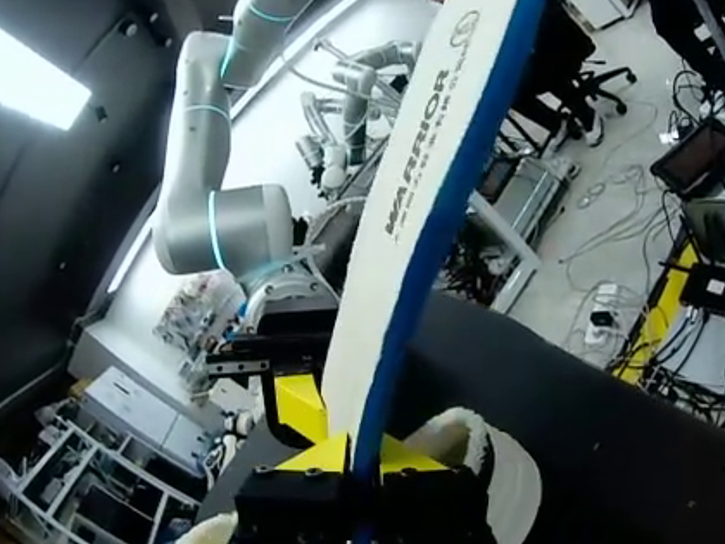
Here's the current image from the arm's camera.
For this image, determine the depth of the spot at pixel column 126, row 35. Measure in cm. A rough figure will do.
235cm or so.

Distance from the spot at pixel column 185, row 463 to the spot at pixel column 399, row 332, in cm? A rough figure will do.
Somewhere around 404cm.

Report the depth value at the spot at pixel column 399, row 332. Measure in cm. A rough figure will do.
8cm, roughly.

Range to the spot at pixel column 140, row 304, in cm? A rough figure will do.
Its depth is about 447cm.

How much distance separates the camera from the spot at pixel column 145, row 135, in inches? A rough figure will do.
Estimated at 144in.

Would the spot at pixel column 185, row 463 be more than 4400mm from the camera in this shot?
no

